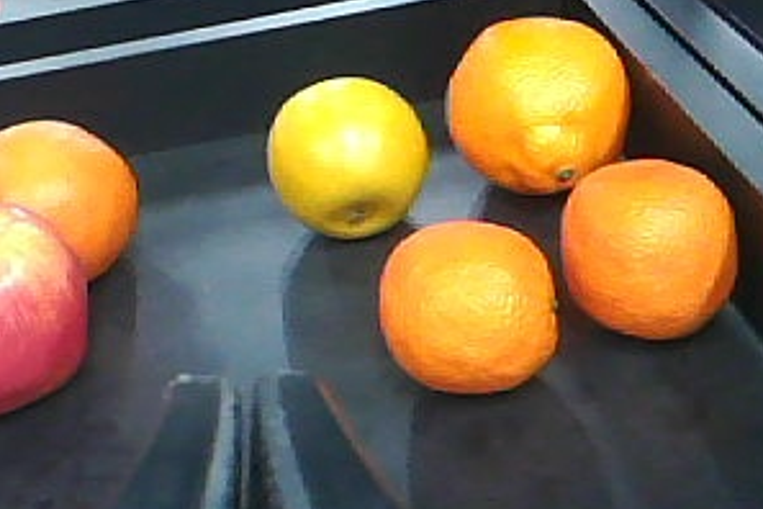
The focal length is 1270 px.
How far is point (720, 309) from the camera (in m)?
0.57
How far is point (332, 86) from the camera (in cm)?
66.8
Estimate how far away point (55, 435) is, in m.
0.57
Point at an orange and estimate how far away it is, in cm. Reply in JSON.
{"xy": [466, 289], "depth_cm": 51.5}
